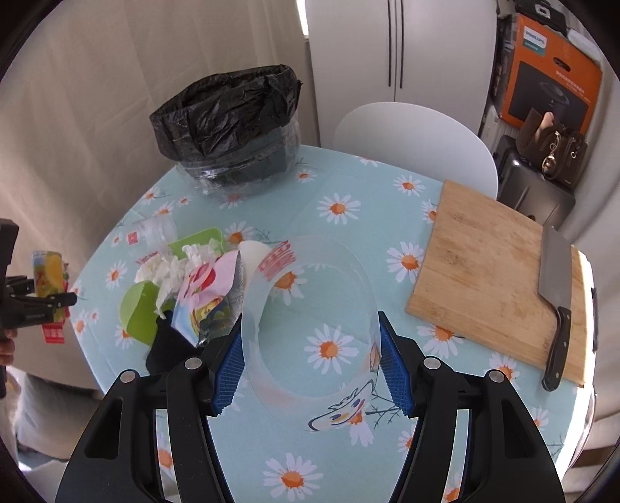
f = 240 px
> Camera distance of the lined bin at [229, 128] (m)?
About 0.25 meters.
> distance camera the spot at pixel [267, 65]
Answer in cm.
About 82 centimeters.
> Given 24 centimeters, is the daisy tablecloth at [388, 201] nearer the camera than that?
No.
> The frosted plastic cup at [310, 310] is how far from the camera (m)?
About 0.27 meters.
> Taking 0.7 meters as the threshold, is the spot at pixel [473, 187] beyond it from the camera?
No.
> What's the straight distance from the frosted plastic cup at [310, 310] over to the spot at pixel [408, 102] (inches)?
About 51 inches.
